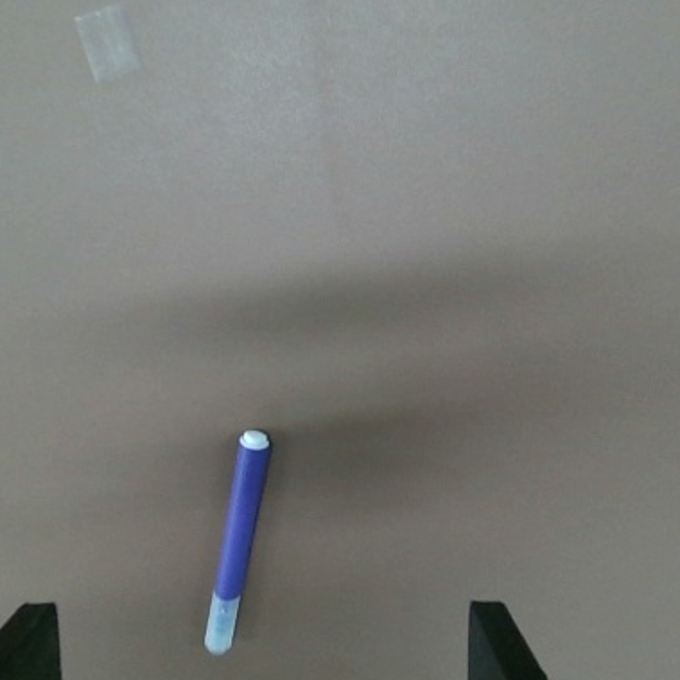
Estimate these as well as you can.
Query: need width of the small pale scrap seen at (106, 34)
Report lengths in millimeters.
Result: about 24 millimeters
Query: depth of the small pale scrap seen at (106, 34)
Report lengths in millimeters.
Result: about 321 millimeters
